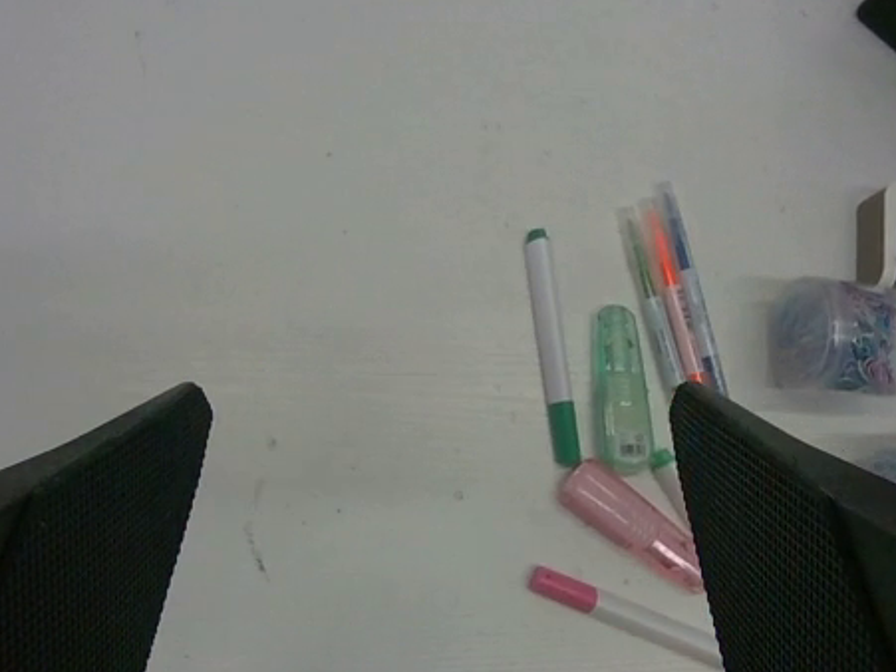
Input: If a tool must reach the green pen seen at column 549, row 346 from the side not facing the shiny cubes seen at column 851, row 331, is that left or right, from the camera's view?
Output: Left
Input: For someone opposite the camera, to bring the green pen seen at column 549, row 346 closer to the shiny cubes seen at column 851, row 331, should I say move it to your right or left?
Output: Left
